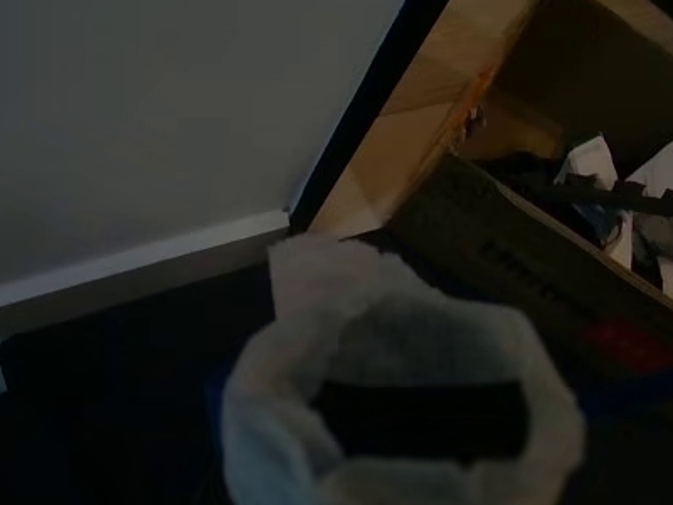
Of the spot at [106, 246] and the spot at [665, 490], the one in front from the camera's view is the spot at [106, 246].
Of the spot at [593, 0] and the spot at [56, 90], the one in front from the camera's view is the spot at [56, 90].
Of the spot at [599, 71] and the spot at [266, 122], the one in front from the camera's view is the spot at [266, 122].
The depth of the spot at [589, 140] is 32.1 inches.
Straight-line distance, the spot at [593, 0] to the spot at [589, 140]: 5.8 inches.
